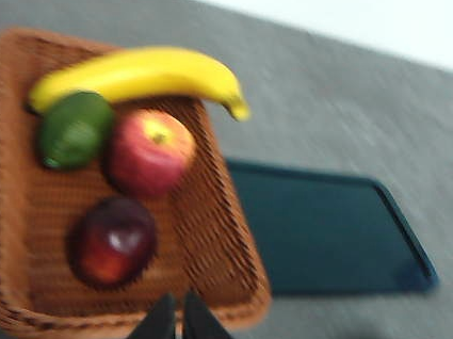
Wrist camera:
Q: How far is it, along the gripper's heading, from the fingertips to the apple at (151, 151)?
A. 51 cm
B. 26 cm
A: B
Q: How far forward until the jaws are level with the plum at (113, 240)?
A. 19 cm
B. 27 cm
C. 13 cm
A: A
Q: What lateral offset do the fingertips have to make up to be aligned with the wicker basket at (6, 203)?
A. 11 cm right
B. 11 cm left
A: B
